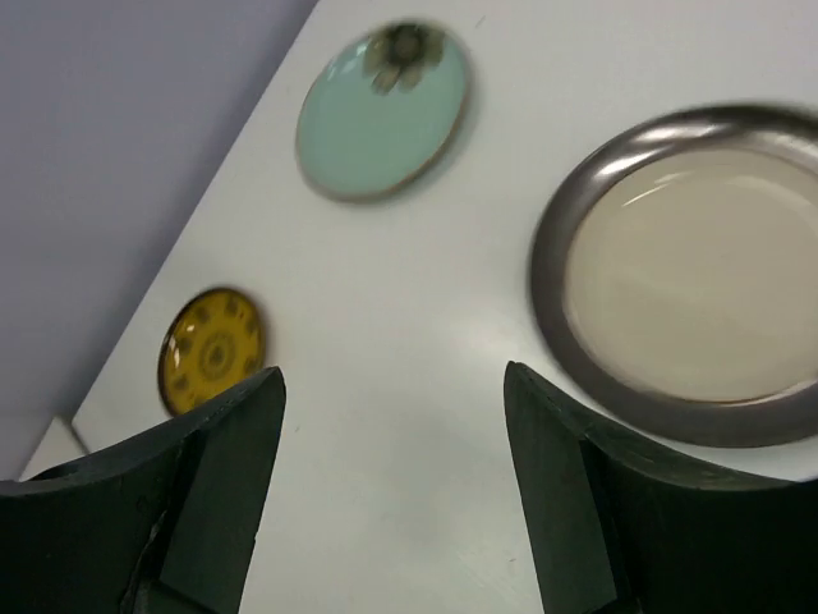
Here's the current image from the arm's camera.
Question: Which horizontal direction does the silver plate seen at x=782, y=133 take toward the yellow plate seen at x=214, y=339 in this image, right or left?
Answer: left

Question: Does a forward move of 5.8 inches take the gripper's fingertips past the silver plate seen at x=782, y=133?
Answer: No

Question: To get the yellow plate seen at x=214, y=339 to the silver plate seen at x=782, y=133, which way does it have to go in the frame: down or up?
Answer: up

